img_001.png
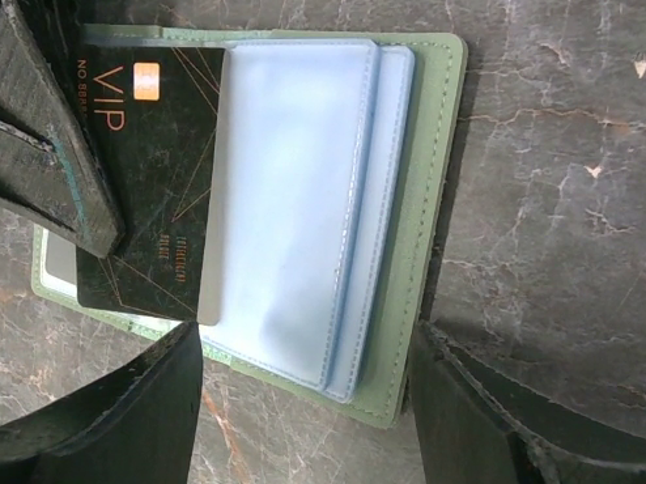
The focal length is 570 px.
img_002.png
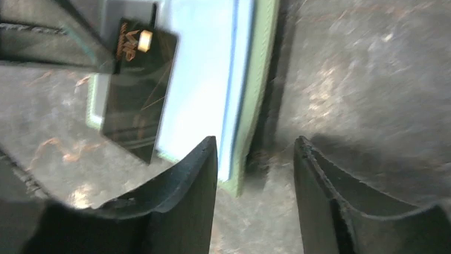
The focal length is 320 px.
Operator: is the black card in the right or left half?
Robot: left
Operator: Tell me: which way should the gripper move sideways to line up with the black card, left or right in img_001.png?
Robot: left
